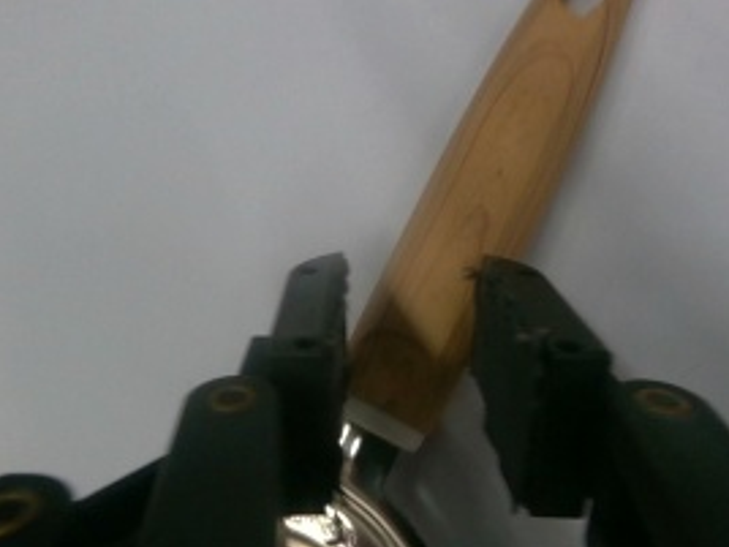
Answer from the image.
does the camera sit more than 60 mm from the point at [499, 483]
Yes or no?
yes

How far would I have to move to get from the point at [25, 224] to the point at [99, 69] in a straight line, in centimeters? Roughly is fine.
4 cm

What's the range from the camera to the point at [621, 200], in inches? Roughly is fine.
5 in

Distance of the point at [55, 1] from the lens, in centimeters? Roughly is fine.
16 cm

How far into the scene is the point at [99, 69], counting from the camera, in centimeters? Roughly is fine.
15 cm

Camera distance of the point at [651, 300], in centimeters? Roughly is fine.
12 cm

